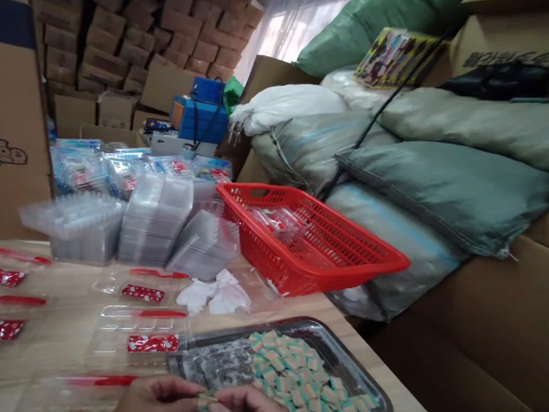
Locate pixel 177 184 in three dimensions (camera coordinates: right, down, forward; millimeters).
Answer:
(-201, -58, 540)

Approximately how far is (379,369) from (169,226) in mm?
491

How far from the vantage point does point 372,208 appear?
827 mm

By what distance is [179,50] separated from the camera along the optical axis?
3170 mm

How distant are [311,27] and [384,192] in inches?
119.42

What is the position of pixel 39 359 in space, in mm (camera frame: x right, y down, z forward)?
(-312, 274, 293)

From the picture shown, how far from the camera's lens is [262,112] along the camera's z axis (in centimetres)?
122.7

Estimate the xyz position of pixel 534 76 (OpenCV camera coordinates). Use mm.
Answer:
(603, -406, 843)

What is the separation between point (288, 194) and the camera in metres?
0.930

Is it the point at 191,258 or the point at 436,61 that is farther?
the point at 436,61

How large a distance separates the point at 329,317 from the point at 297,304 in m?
0.065

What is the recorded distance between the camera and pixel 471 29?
1006 millimetres

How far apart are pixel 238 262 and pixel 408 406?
0.419 metres

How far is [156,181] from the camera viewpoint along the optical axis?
1.679 feet

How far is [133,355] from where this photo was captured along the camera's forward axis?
0.349 metres

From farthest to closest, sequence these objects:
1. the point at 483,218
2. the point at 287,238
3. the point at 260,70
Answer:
1. the point at 260,70
2. the point at 287,238
3. the point at 483,218

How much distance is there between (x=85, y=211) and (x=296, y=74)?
1216mm

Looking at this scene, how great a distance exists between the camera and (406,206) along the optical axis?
2.566 ft

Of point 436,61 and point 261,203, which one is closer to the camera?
point 261,203

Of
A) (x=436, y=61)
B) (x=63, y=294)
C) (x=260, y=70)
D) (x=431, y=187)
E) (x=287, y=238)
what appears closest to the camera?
(x=63, y=294)

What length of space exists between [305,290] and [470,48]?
1069 mm

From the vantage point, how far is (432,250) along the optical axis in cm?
73.1

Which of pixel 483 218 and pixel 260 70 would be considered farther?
pixel 260 70
